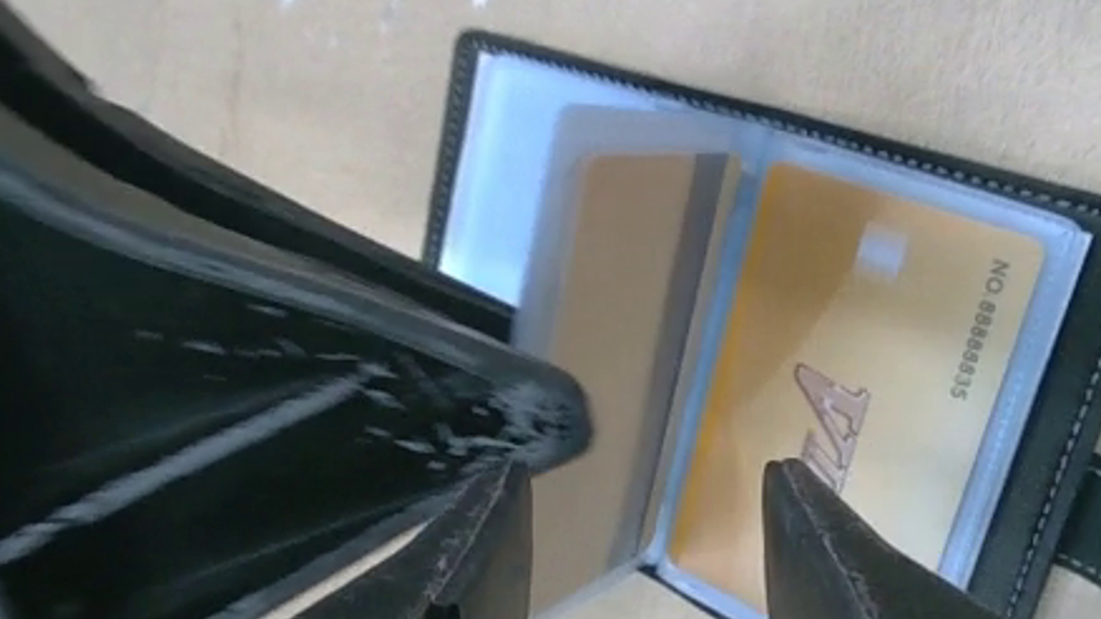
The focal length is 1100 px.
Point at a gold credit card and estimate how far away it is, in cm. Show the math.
Position in the image: (883, 283)
Edges: (716, 369), (978, 447)
Span in the image = √((978 - 716)² + (447 - 369)²) = 273 px
Physical span ≈ 5.5 cm
Depth = focal length · physical span / span in the image = 1100 · 5.5 / 273 = 22.2 cm
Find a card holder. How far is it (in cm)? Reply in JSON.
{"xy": [818, 295], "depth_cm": 21.1}
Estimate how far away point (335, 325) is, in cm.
14.2
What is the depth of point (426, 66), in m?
0.267
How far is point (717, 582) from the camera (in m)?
0.233
